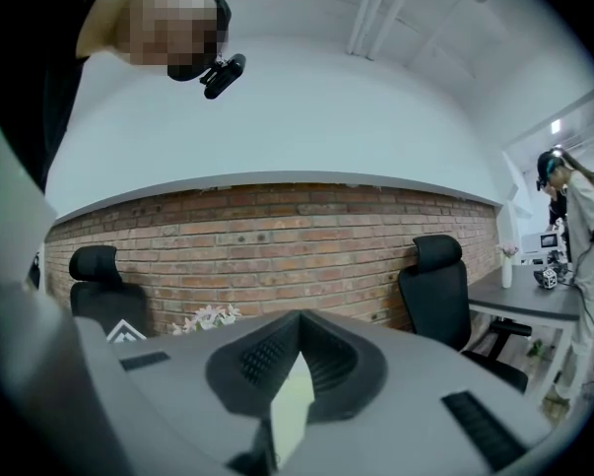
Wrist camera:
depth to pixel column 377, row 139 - 60.2 cm.
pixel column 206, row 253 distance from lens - 59.6 cm.
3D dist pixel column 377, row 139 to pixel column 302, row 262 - 70.6 cm.
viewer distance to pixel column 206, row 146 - 50.6 cm.
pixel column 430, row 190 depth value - 71.1 cm.
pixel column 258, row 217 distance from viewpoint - 64.0 cm.
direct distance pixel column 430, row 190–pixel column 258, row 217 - 102.4 cm.
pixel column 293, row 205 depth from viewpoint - 66.3 cm.
